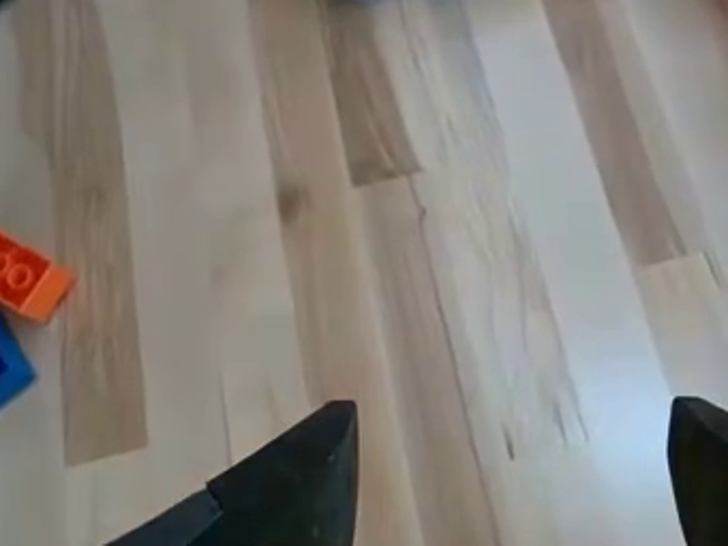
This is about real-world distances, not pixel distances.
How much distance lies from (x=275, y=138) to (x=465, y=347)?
0.169 meters

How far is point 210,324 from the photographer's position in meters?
0.384

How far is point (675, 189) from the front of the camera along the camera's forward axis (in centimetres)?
35.2

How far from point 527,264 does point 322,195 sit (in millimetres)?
121

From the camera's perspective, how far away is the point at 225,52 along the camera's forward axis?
44.6 cm

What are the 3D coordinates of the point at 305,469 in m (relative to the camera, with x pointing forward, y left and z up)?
(0.081, 0.007, -0.023)

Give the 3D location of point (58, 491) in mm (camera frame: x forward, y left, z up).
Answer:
(369, 156, -113)

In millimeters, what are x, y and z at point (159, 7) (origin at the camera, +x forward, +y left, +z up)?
(471, 129, 170)

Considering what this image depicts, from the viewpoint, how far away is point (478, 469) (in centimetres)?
32.6

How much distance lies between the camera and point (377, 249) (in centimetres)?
37.8

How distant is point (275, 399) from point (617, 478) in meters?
0.174

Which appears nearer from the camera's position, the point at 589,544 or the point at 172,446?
the point at 589,544

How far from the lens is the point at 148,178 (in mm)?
426

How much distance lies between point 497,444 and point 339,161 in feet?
0.593

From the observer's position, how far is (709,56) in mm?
374

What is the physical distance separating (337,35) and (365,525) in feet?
0.936

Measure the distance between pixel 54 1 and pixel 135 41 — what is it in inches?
2.93

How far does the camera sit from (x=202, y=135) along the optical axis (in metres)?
0.428

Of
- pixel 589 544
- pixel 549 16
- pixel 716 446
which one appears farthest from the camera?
pixel 549 16

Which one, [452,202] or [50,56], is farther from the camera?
[50,56]

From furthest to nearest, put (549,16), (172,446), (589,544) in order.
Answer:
(549,16), (172,446), (589,544)

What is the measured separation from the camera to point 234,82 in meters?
0.437

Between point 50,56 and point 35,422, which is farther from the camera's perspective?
point 50,56
